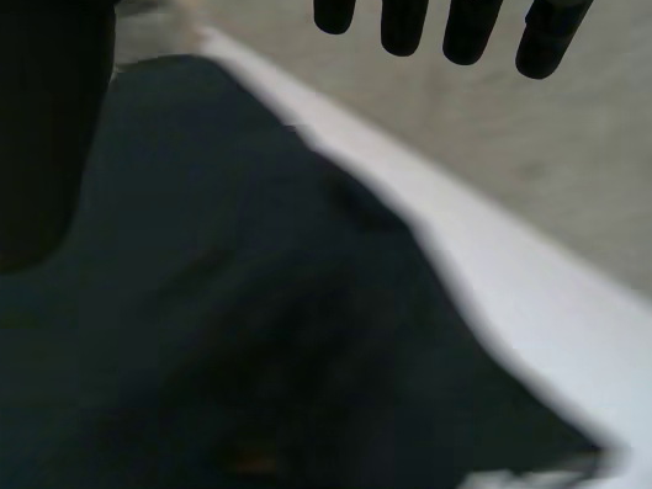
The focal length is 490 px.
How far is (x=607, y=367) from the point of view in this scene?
17.90 inches

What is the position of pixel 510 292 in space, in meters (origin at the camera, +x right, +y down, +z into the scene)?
(0.186, 0.048, 0.495)

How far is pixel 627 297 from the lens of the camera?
25.31 inches

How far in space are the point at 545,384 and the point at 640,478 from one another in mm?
81

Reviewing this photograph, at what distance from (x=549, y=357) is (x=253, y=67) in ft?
1.987

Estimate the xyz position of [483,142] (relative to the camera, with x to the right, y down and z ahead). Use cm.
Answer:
(22.6, -14.7, 69.7)

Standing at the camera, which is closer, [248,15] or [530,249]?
[530,249]

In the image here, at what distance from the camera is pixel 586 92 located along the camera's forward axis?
617 mm

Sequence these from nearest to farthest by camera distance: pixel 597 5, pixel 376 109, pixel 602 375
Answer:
1. pixel 602 375
2. pixel 597 5
3. pixel 376 109

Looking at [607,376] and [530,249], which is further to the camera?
[530,249]

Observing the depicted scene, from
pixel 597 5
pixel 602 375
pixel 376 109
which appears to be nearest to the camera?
pixel 602 375

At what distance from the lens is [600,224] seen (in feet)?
2.145

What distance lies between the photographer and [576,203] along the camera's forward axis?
0.662 metres

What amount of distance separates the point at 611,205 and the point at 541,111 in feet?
0.502

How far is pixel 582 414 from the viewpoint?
379 millimetres

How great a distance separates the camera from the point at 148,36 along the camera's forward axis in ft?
1.657

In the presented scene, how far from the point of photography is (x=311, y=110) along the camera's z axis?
707 mm

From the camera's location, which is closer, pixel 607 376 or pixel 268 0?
pixel 607 376

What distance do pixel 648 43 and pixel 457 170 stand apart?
27.3 cm

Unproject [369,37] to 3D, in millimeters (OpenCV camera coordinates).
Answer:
(66, -317, 733)

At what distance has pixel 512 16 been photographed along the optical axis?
0.631m

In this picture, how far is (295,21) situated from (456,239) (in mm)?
478

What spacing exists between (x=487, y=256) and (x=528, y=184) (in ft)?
0.663
